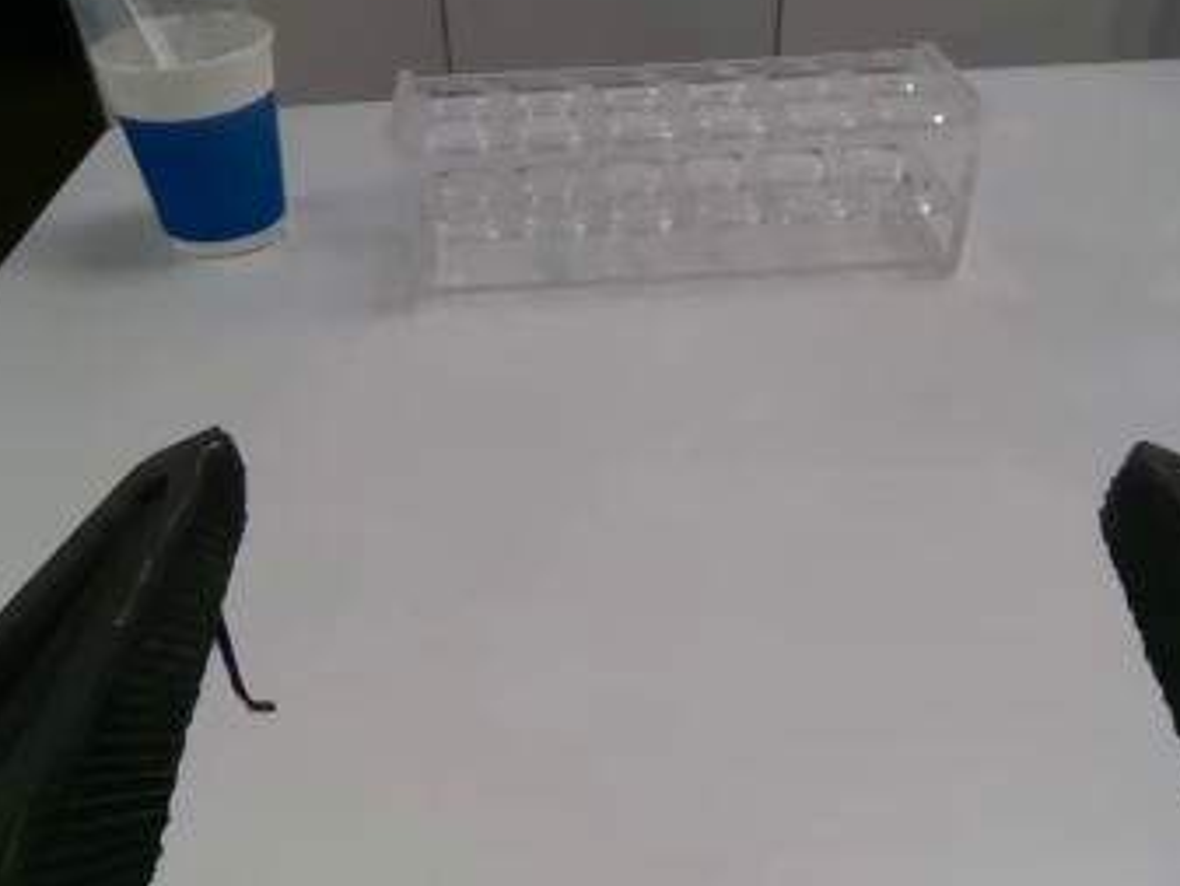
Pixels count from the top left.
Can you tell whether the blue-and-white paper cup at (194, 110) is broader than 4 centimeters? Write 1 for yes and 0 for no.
1
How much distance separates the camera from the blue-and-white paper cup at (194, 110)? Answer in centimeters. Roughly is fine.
~48 centimeters.
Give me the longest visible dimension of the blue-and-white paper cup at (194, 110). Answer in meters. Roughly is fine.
~0.10 meters.
